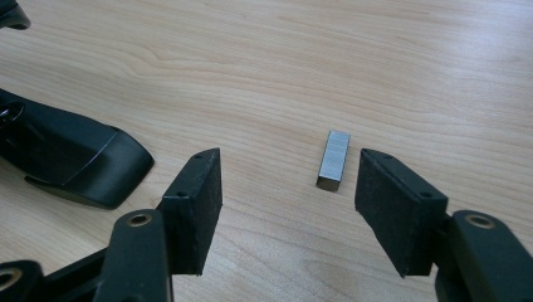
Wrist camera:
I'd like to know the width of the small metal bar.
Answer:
roughly 1.3 cm
